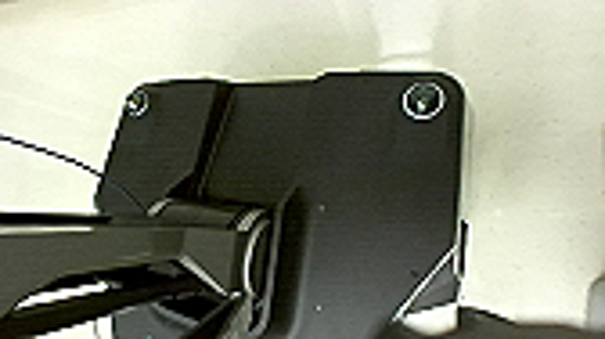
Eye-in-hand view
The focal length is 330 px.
Tell me the distance from the camera to point [235, 153].
58.0 centimetres
Estimate how far point [235, 153] lies from point [239, 160] in the physical scene.
1.7 centimetres
How far is point [358, 210] from me, looking through this camera?
44.2 centimetres
